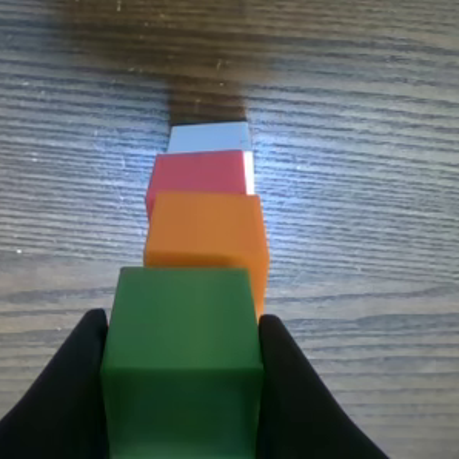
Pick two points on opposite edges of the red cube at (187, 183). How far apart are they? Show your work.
Actual size ≈ 2.8 cm
Edge pixels: (148, 187), (252, 179)
Size in the image = √((252 - 148)² + (187 - 179)²) = 104 px
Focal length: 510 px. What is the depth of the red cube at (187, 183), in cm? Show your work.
Distance from the camera = focal length × actual size / size in the image = 510 × 2.8 / 104 = 13.7 cm
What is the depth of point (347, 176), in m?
0.180
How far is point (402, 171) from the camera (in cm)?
17.8
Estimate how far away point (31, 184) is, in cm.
18.7
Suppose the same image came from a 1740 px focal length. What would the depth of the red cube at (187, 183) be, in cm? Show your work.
Distance from the camera = focal length × actual size / size in the image = 1740 × 2.8 / 104 = 46.8 cm
